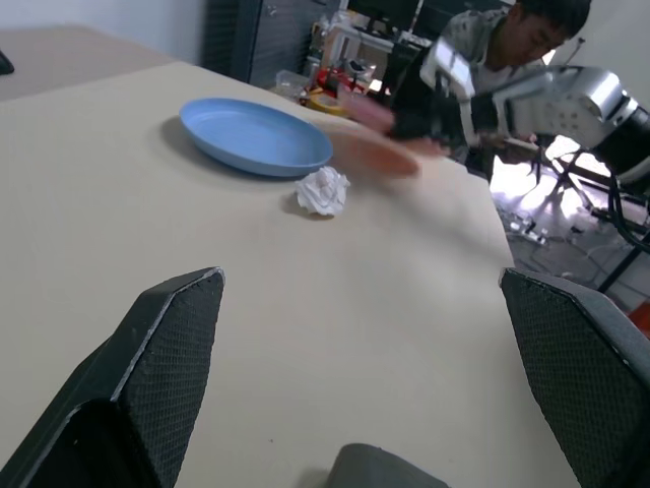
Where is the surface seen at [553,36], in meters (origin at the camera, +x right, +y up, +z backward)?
(0.567, 0.530, -0.991)

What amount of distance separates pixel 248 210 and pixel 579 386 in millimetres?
344

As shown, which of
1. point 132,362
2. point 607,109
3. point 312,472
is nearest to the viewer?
point 132,362

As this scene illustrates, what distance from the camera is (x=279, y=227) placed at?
38.1cm

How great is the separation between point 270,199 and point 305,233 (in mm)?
58

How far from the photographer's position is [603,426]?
0.064 meters

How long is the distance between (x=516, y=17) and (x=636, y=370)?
1218 millimetres

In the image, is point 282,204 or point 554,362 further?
point 282,204

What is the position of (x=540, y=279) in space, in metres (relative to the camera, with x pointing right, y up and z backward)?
(0.047, -0.007, -0.087)

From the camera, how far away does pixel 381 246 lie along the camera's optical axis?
1.343ft

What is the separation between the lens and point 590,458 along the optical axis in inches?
2.65

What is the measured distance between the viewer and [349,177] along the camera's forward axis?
1.698 feet

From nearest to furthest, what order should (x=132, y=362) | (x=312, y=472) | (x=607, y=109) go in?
1. (x=132, y=362)
2. (x=312, y=472)
3. (x=607, y=109)

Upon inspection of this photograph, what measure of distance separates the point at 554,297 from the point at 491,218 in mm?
514

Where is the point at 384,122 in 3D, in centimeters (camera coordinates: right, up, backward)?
(7.1, 15.4, -49.4)

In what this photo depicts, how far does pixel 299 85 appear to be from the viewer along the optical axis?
4.032 feet

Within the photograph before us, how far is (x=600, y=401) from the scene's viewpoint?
65mm

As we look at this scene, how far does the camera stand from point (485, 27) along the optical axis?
1.082 metres

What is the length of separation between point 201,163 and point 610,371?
1.384 ft

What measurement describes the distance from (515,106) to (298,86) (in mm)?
915

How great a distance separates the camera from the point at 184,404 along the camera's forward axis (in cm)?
7.6

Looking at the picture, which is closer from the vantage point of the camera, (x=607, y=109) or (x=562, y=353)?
(x=562, y=353)

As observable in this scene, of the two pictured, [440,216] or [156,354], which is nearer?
[156,354]
